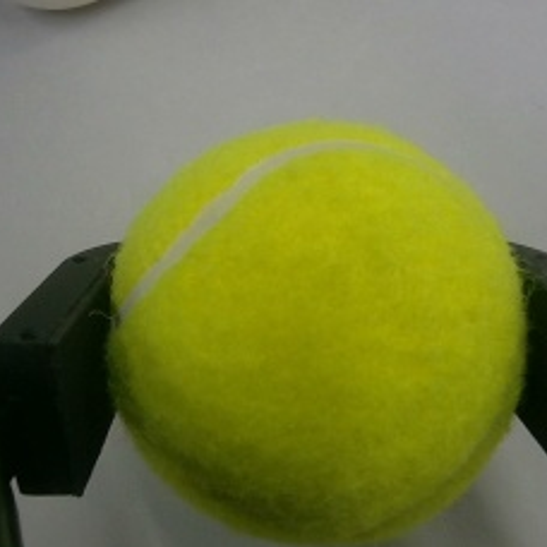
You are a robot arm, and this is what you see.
Question: Hey, how wide's the yellow-green tennis ball (inches)? Tell me briefly.
Answer: The yellow-green tennis ball has a width of 2.5 inches.

